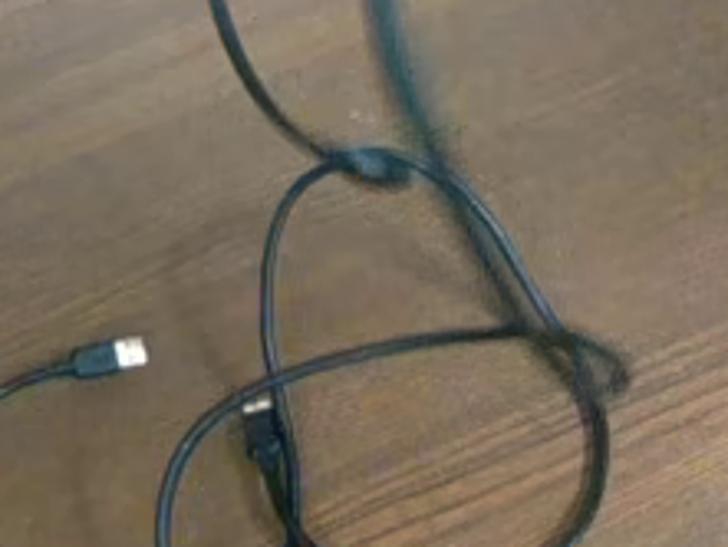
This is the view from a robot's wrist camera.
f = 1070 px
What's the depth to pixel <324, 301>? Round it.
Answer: 20 in
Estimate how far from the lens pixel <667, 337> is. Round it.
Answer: 20 in
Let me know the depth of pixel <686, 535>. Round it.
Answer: 17 in
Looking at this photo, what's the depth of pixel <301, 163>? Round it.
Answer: 22 in
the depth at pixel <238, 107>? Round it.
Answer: 23 in
